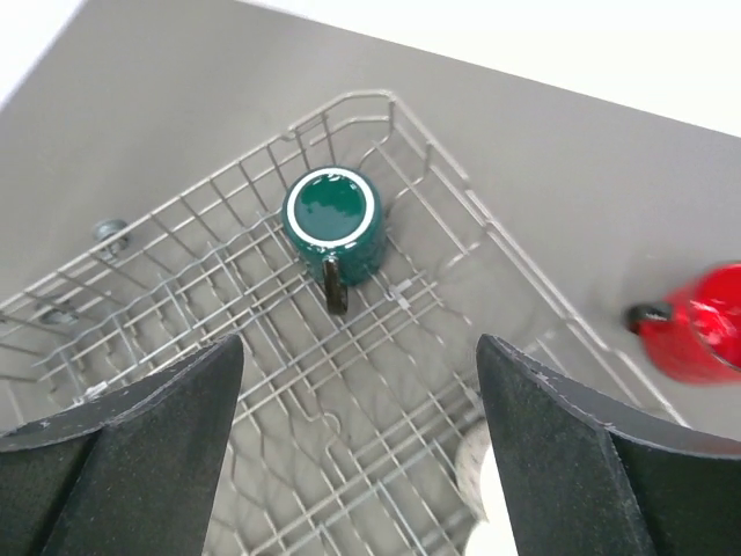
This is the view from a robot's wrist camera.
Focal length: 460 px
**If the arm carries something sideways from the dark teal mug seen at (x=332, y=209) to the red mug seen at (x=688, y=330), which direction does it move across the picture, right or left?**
Right.

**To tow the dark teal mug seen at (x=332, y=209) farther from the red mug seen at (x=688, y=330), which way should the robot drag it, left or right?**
Left.

